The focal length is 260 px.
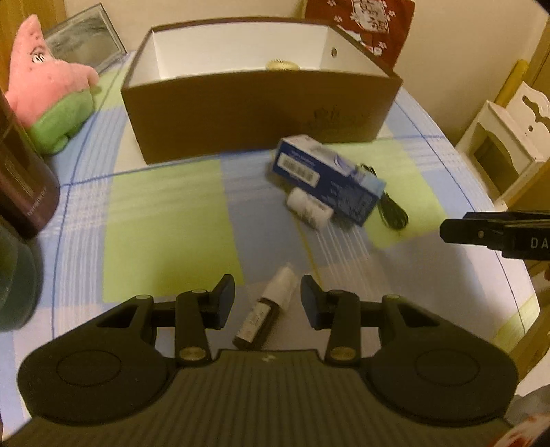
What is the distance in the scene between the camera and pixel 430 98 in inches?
36.08

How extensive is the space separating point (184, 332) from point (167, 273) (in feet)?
0.611

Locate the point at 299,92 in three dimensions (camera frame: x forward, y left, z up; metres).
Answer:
(0.268, -0.036, 0.144)

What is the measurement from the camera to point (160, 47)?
366mm

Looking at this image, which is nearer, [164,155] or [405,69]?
[164,155]

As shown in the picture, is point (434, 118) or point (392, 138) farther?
point (434, 118)

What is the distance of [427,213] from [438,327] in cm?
30.0

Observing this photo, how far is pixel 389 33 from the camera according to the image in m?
0.406

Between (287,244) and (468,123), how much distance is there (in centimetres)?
157.2

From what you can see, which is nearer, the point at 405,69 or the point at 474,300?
the point at 474,300

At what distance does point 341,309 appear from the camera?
0.283 ft

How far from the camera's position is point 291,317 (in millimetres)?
227

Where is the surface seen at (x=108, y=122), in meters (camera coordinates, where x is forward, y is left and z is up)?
(0.353, 0.270, 0.161)

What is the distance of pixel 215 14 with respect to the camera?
0.503 meters

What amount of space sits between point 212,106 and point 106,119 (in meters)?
0.248

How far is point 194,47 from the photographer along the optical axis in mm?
387

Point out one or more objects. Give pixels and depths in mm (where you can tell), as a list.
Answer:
- blue carton [326,178]: 254 mm
- white roll [309,208]: 266 mm
- coiled black cable [391,209]
- checked tablecloth [165,220]: 272 mm
- small bottle [267,313]: 205 mm

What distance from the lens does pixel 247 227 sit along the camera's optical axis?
0.906ft
